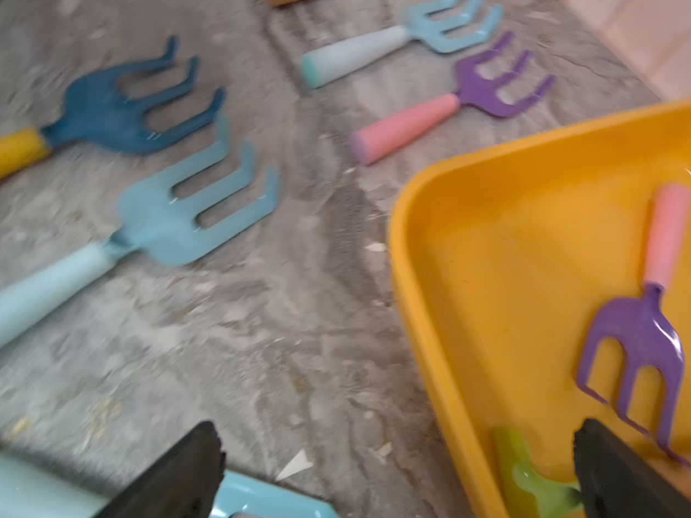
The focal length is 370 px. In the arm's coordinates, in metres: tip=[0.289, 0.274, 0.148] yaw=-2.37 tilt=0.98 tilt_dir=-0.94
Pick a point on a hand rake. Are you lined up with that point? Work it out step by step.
Hand rake: at (159, 221)
Where the gripper would land if lowered vertically: (353, 447)
Offset right in the picture: about -0.134 m
Offset up in the picture: about 0.119 m
Picture right, in the arm's axes = (cos(yaw), sin(yaw)) = (cos(-2.37), sin(-2.37)) = (-0.717, -0.697)
Picture up, in the arm's axes = (-sin(yaw), cos(yaw)) = (0.697, -0.717)
Move = offset right * picture right + offset up * picture up = -0.134 * (-0.717, -0.697) + 0.119 * (0.697, -0.717) = (0.179, 0.008) m
New position = tip + move = (0.289, 0.274) + (0.179, 0.008) = (0.468, 0.282) m
Distance to move = sqrt(0.179^2 + 0.008^2) = 0.179 m
Lined up (within 0.02 m)? 0.179 >= 0.02, so no
